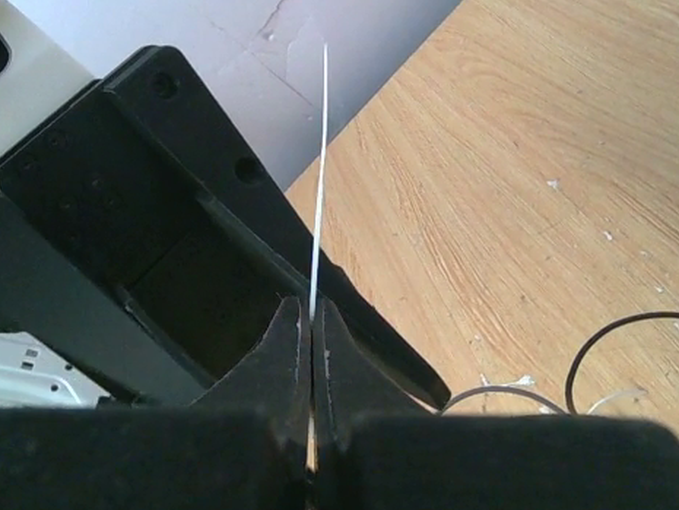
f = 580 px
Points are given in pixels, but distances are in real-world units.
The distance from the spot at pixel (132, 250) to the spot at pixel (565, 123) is 0.388 metres.
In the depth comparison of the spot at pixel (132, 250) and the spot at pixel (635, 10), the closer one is the spot at pixel (132, 250).
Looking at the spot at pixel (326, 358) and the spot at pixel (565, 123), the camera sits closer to the spot at pixel (326, 358).
